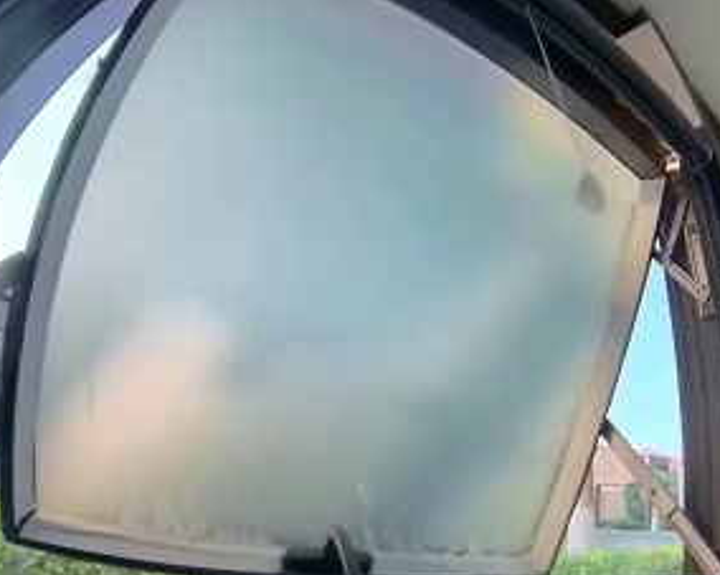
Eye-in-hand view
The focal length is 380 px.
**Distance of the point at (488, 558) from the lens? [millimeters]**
480 mm

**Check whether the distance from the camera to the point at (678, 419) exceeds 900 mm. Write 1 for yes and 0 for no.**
0

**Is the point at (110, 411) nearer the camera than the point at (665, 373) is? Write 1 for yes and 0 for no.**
1

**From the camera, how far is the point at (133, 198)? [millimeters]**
421 mm

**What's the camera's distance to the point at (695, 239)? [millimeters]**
477 mm

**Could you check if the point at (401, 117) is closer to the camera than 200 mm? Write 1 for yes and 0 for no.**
0

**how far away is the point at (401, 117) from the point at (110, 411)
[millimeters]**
485 mm

